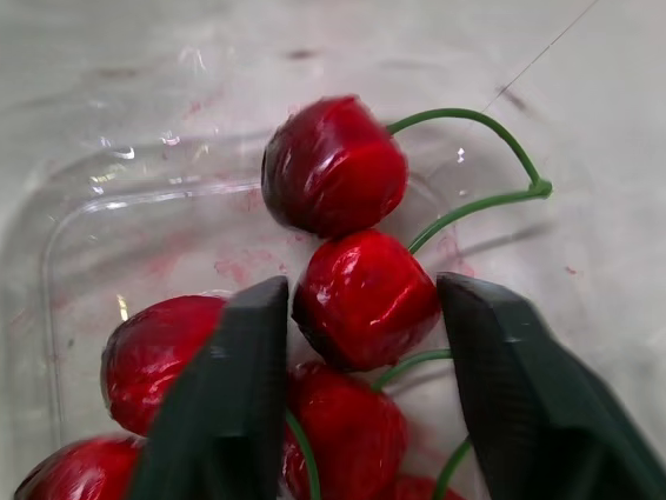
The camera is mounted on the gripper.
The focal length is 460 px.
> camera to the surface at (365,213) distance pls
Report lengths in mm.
The surface at (365,213) sits about 101 millimeters away.
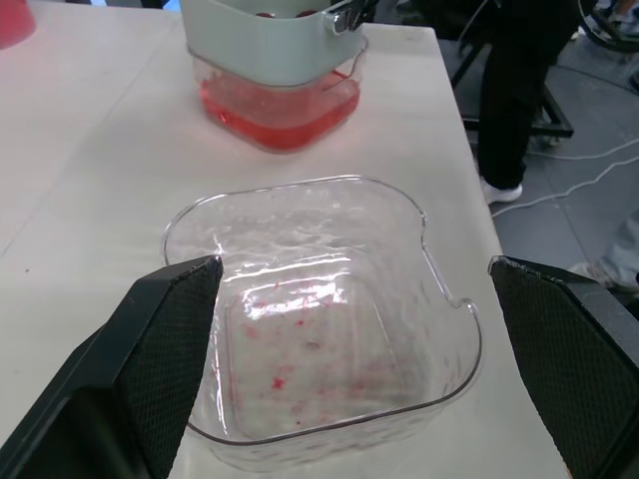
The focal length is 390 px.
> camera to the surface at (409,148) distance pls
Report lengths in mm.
The surface at (409,148) sits about 409 millimeters away.
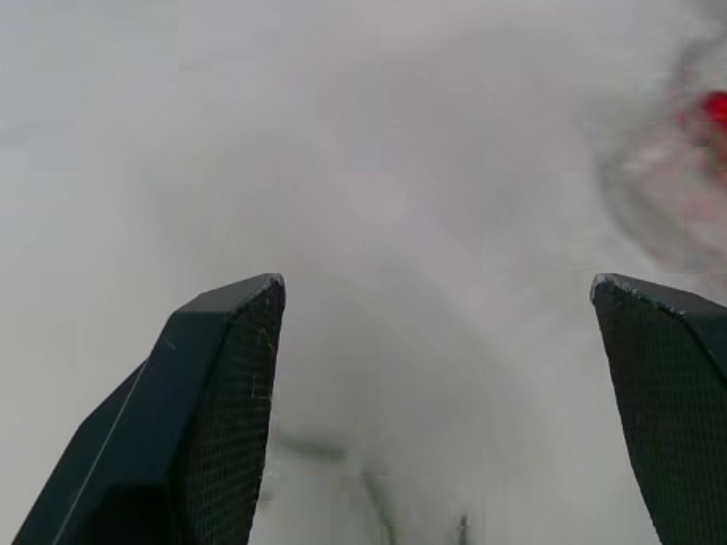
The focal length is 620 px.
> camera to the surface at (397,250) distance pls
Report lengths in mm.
The surface at (397,250) sits about 255 millimeters away.
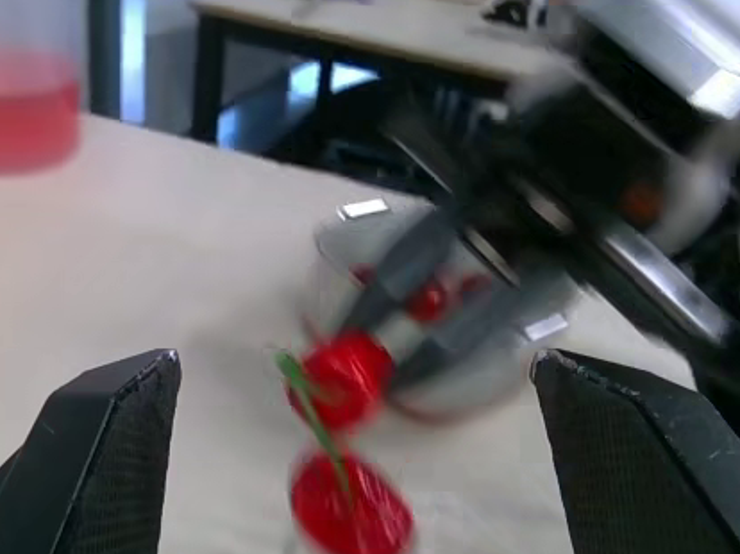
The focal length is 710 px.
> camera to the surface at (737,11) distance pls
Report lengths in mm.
The surface at (737,11) sits about 146 millimeters away.
